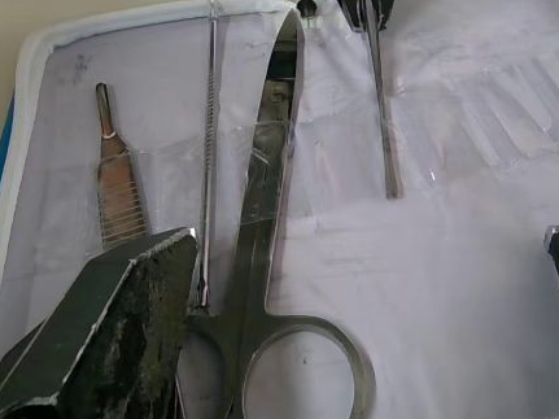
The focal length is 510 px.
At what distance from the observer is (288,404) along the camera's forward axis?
0.294ft

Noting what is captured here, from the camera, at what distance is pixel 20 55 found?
0.519ft

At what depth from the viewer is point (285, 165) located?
0.395 feet

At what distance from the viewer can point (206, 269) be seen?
0.107 metres

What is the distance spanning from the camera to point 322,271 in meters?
0.103

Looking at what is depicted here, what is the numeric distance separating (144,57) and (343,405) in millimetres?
113

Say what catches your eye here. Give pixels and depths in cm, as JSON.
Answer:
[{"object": "thin probe", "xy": [210, 142], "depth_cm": 12.8}]

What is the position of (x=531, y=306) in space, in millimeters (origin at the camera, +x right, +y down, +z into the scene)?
(46, 18, 90)

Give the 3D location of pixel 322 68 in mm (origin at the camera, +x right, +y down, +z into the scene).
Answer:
(12, -39, 139)

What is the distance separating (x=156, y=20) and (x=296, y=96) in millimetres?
59

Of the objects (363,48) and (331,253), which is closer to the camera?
(331,253)

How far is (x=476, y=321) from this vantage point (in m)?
0.091

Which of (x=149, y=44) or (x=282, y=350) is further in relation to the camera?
(x=149, y=44)

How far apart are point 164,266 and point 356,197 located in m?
0.047

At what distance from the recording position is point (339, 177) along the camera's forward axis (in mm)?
116

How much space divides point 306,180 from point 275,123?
0.020m

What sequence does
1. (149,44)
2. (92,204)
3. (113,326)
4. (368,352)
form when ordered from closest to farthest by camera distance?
(113,326) → (368,352) → (92,204) → (149,44)

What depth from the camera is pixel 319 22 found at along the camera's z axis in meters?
0.151
